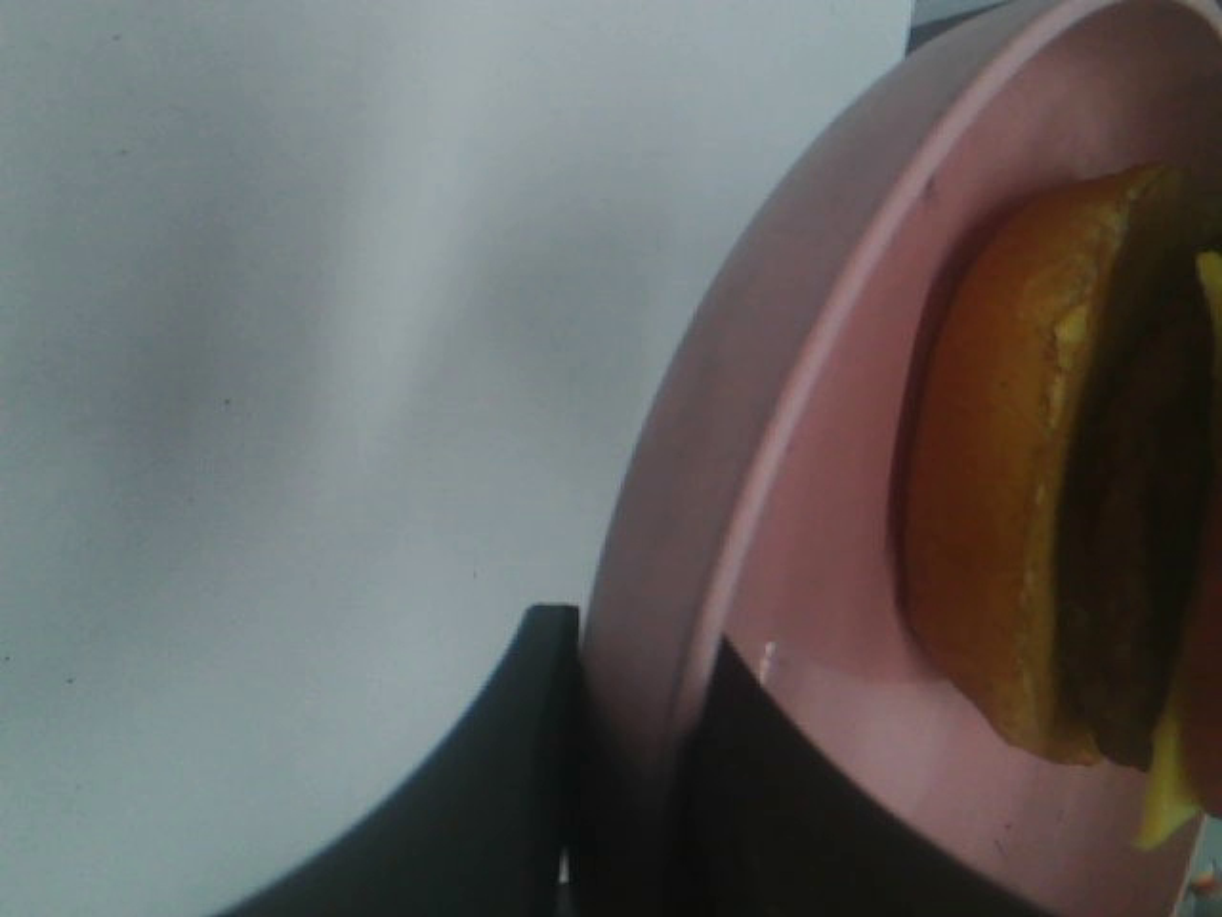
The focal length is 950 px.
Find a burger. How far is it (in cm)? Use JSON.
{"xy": [1062, 535], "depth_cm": 15.3}
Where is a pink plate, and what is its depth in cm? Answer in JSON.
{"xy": [829, 316], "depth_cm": 8.7}
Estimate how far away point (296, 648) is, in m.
0.240
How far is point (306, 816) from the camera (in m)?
0.243
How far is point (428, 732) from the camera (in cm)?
26.4
